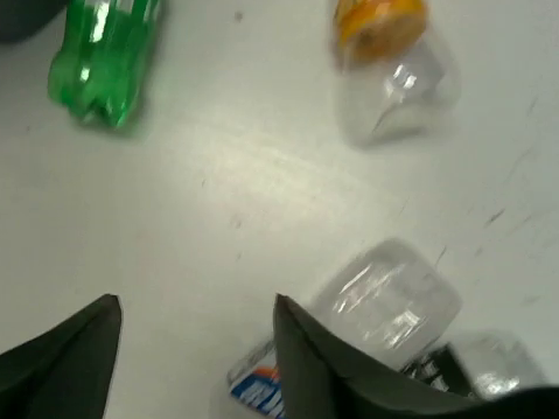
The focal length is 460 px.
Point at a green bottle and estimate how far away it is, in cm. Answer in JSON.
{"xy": [97, 69], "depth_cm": 30.7}
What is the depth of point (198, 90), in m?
0.346
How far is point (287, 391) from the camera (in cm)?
12.5
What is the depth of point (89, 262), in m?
0.356
